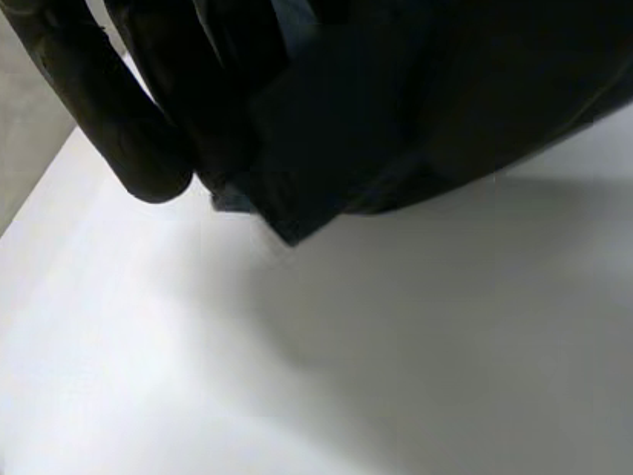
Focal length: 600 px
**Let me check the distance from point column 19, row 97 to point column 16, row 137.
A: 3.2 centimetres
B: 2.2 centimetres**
A: 3.2 centimetres

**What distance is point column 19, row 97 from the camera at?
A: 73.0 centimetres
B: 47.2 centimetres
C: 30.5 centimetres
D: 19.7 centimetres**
B: 47.2 centimetres

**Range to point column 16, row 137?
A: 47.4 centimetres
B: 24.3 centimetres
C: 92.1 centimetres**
A: 47.4 centimetres

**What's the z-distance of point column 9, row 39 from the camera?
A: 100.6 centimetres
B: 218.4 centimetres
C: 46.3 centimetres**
C: 46.3 centimetres

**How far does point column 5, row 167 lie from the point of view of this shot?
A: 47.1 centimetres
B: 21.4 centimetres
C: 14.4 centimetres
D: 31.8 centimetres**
A: 47.1 centimetres

